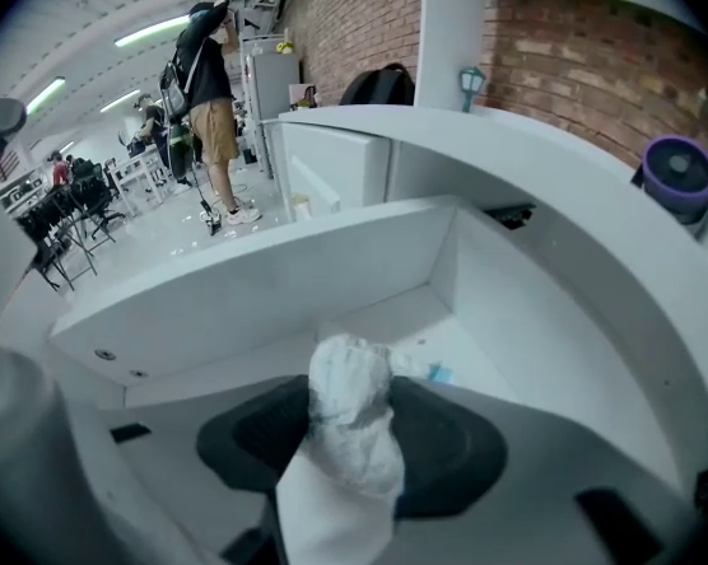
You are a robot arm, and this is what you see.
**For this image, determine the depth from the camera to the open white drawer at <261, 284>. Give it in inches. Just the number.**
3.6

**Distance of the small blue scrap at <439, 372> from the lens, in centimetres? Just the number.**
11.9

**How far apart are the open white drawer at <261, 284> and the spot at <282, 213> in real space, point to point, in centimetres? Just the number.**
167.6

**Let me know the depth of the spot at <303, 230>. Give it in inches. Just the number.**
3.4

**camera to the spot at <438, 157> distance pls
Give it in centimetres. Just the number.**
10.8

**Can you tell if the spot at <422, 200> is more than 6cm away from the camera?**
yes

